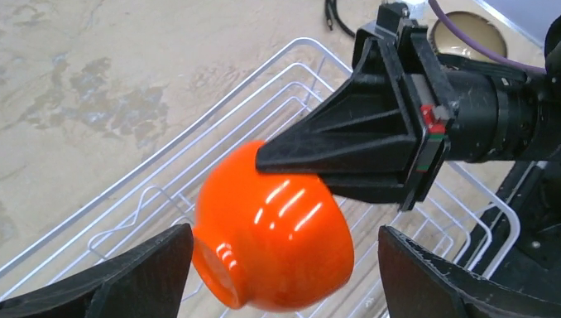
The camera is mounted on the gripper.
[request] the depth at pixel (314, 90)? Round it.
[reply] Around 0.51 metres
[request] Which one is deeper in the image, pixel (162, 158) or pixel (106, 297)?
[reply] Pixel (162, 158)
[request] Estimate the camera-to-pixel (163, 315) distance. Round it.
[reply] Around 0.12 metres
